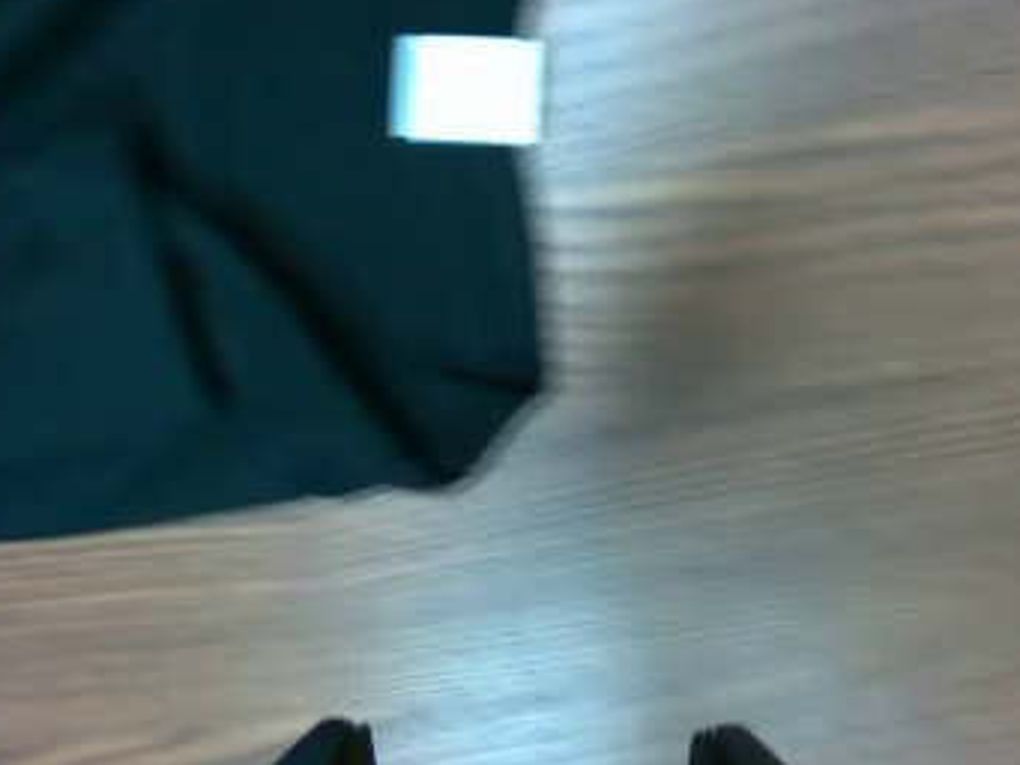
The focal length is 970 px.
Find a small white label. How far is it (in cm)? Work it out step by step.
Pixel: (465, 91)
Edges: (392, 87), (538, 92)
Span in the image = sqrt((538 - 392)^2 + (92 - 87)^2) = 146 px
Real span: about 4.0 cm
Distance = focal length * real span / span in the image = 970 * 4.0 / 146 = 26.6 cm
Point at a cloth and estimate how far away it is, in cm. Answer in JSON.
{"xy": [40, 276], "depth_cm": 29.2}
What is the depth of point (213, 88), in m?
0.271
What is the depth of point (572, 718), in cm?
32.2
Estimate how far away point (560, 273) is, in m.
0.278
